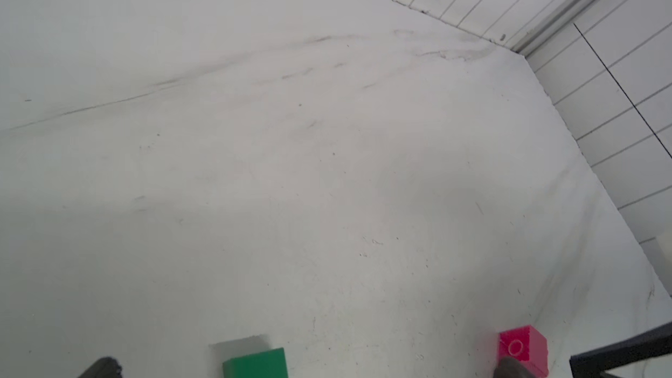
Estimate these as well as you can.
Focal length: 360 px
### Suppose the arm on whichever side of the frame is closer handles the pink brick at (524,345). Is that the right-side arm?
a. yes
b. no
a

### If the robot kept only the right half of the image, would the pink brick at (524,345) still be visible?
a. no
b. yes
b

